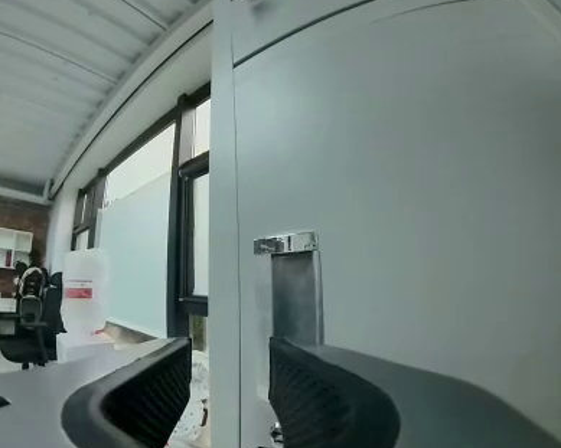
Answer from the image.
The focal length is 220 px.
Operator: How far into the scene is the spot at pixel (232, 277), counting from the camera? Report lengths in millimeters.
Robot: 147 mm
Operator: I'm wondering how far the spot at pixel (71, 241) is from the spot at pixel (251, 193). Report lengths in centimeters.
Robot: 380.9 cm
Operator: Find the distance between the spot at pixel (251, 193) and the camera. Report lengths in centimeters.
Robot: 15.4 cm
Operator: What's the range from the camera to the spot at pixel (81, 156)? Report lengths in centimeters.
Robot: 195.2 cm
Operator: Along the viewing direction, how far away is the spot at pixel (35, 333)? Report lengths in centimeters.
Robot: 96.8 cm
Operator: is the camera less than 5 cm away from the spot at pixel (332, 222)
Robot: No
